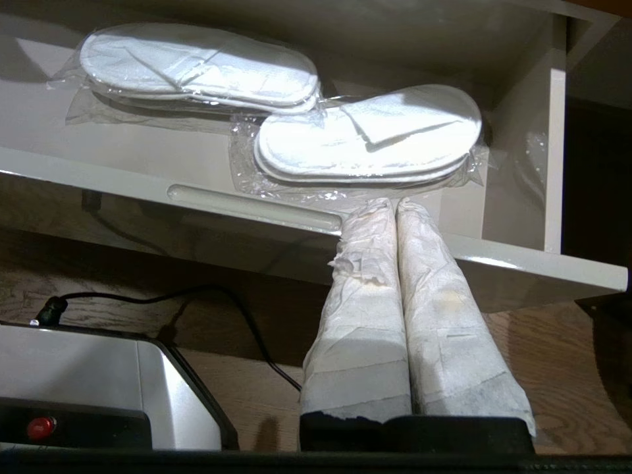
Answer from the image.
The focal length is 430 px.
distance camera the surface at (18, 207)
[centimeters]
Around 38.8 centimeters
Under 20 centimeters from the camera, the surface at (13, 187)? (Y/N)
N
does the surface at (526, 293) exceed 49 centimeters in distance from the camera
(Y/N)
N
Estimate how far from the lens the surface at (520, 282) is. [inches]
Around 13.1 inches
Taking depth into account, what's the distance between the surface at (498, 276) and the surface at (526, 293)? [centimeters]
Around 5.6 centimeters
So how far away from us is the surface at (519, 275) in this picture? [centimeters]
Around 31.7 centimeters
